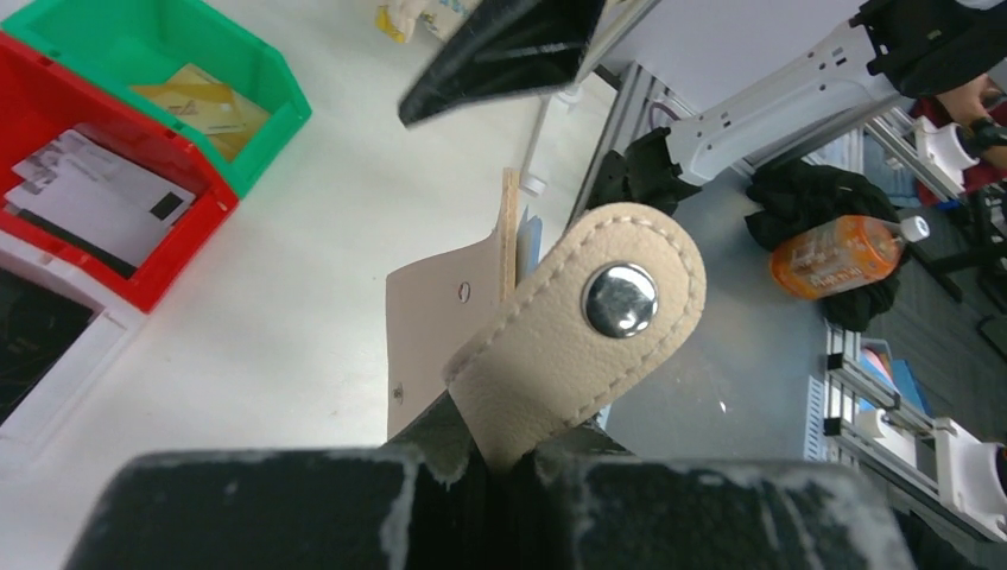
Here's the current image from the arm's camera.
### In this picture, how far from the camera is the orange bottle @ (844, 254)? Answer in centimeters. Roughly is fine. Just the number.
73

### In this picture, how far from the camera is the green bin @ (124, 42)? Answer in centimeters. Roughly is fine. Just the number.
46

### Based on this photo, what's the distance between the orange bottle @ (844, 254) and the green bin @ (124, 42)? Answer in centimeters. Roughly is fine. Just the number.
89

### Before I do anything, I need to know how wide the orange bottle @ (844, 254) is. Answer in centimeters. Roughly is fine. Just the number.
10

